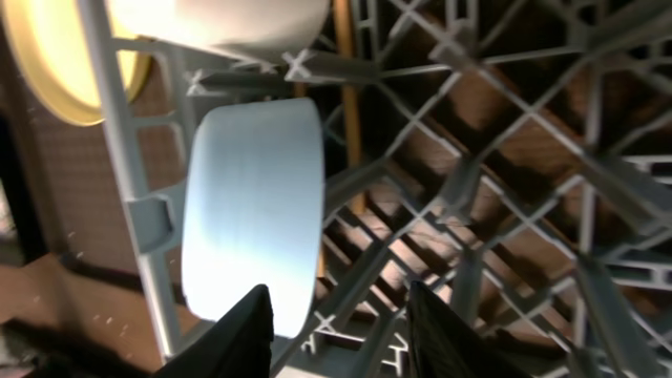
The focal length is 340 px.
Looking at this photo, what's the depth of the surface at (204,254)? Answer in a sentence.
It's roughly 12.8 cm from the lens.
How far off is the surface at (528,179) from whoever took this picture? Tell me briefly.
18.0 cm.
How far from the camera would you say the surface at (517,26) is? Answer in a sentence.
The surface at (517,26) sits about 15.9 cm away.
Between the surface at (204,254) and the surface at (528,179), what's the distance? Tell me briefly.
About 16.4 cm apart.
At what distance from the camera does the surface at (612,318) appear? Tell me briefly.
Looks like 12.2 cm.
